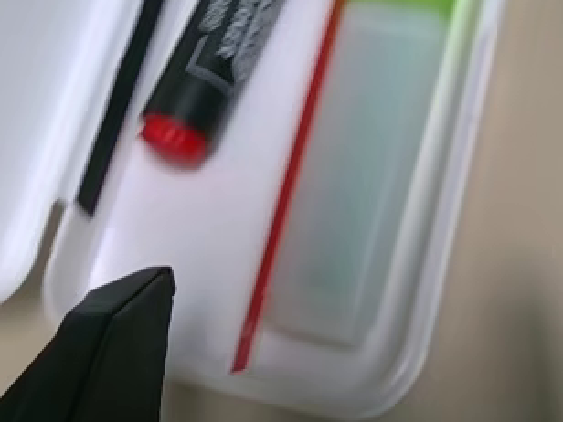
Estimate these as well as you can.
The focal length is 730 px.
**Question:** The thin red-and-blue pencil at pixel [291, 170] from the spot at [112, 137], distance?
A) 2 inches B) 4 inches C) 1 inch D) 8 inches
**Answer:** A) 2 inches

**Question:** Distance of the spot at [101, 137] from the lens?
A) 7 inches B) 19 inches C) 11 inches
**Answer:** A) 7 inches

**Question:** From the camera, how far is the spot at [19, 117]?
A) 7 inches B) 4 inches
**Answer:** A) 7 inches

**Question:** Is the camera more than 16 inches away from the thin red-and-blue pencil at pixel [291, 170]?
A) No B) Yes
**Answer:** A) No

